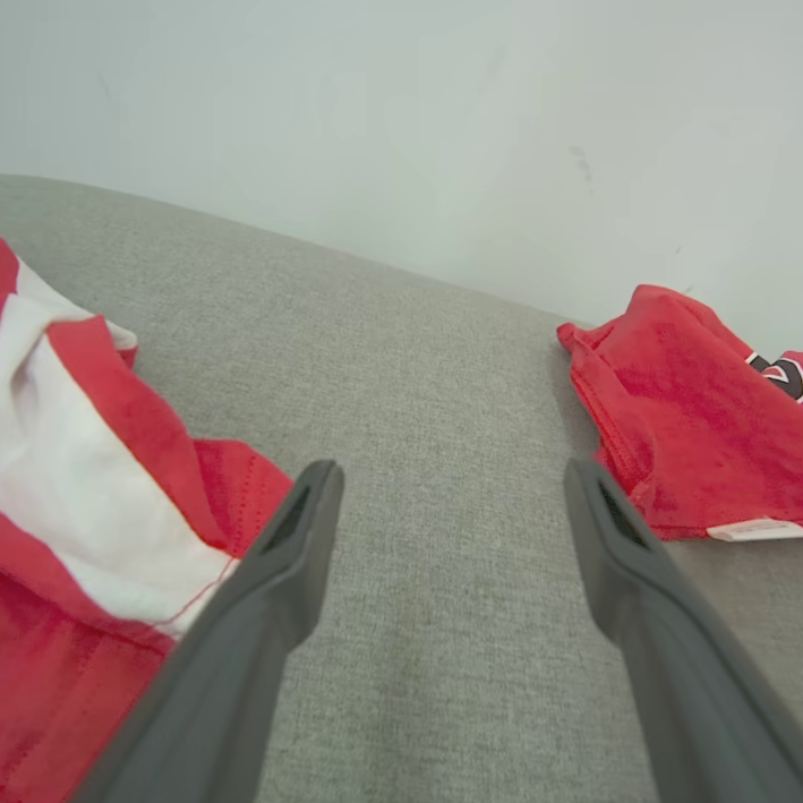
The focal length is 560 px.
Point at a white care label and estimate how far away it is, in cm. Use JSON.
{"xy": [763, 528], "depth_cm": 21.2}
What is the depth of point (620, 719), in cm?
15.8
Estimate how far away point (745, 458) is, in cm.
23.0
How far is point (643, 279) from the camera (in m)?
0.570
